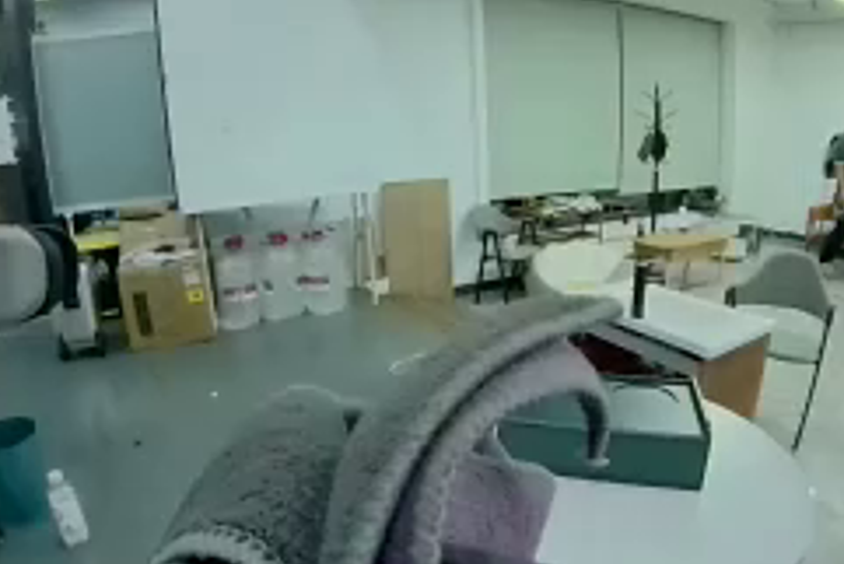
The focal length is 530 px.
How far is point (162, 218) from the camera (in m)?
3.05
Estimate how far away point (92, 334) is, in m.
2.73
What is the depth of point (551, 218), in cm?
417.7
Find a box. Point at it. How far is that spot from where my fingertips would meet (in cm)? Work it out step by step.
Where the fingertips would meet: pixel (319, 530), depth ≈ 10.7 cm
Box: pixel (159, 253), depth ≈ 287.9 cm
Ahead = object depth - fingertip depth = 287.9 - 10.7 = 277.2 cm
Right of the fingertips ≈ -108.2 cm
Down from the fingertips ≈ -21.1 cm
Straight-line distance = √(ahead² + right² + down²) = √(277.2² + (-108.2)² + (-21.1)²) = 298.3 cm
